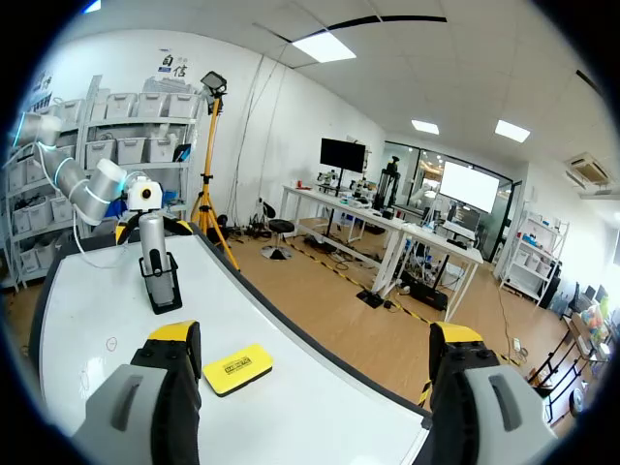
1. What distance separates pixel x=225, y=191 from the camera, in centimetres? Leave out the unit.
247.2
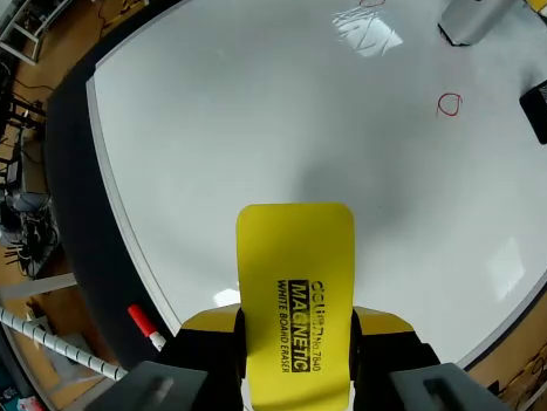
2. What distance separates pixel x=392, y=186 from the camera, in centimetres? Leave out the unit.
19.7
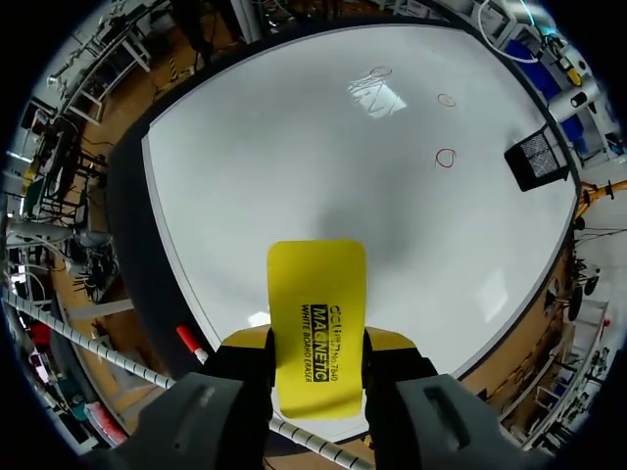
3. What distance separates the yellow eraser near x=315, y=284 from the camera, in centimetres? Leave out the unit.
9.3
